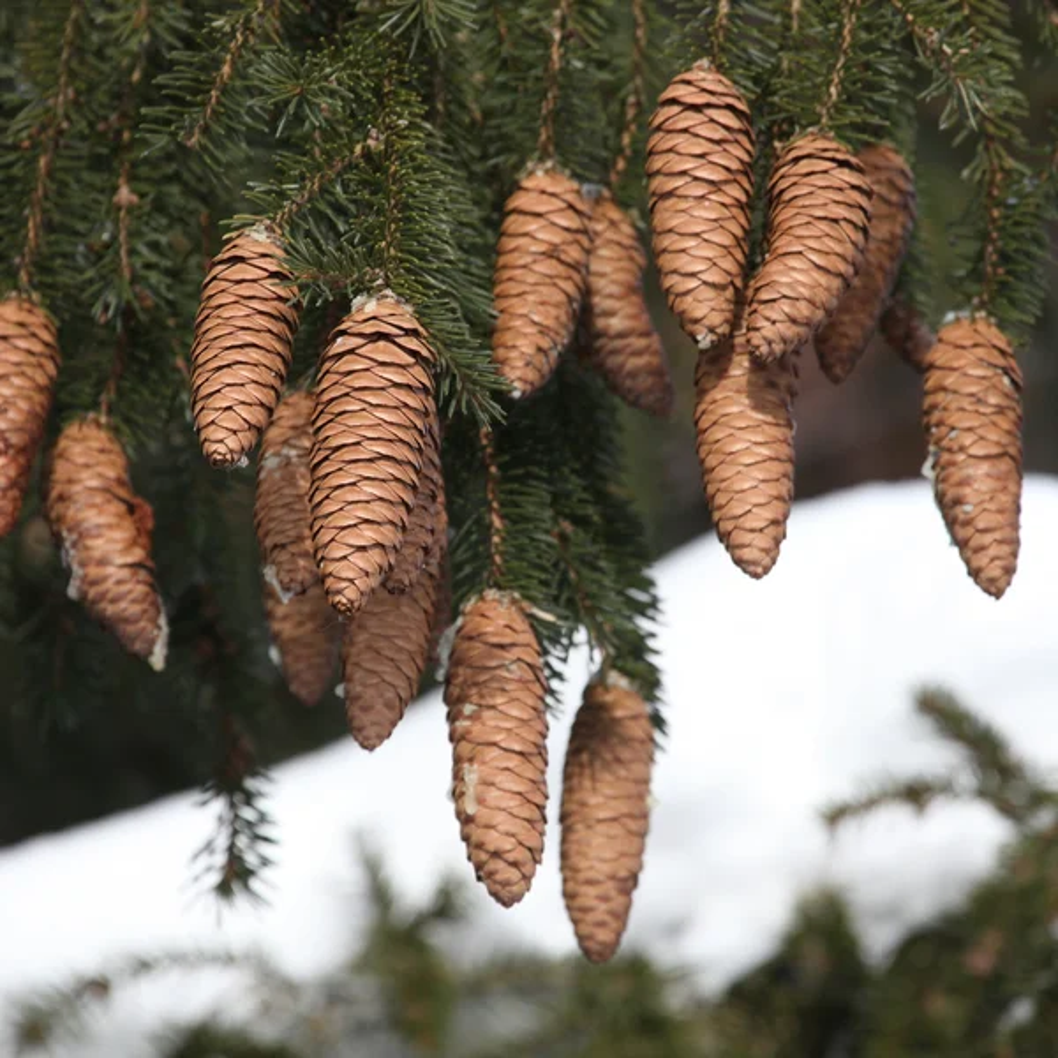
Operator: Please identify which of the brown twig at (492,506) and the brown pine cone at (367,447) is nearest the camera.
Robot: brown pine cone
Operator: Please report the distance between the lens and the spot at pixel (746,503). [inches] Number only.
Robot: 29.7
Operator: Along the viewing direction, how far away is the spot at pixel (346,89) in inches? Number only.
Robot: 32.2
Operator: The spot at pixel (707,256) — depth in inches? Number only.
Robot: 30.4
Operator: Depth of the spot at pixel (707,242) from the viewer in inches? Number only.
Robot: 30.5
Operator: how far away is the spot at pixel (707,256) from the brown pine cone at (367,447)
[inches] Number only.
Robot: 6.1
